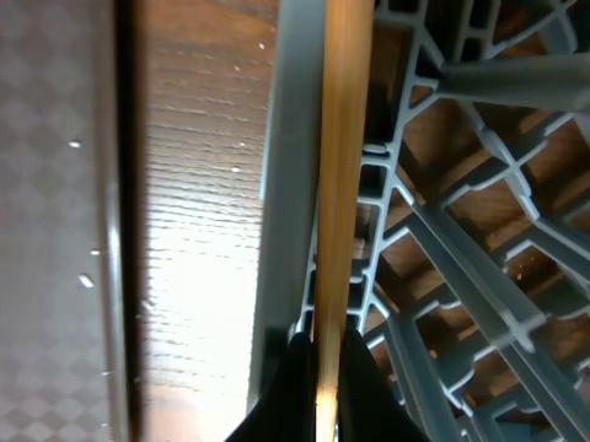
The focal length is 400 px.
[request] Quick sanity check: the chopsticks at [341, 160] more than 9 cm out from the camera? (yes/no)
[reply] no
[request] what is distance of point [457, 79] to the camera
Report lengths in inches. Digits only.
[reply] 5.0
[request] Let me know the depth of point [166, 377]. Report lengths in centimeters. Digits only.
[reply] 21.1
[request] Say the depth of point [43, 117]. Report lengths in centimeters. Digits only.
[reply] 16.6
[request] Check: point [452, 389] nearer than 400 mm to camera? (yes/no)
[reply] yes
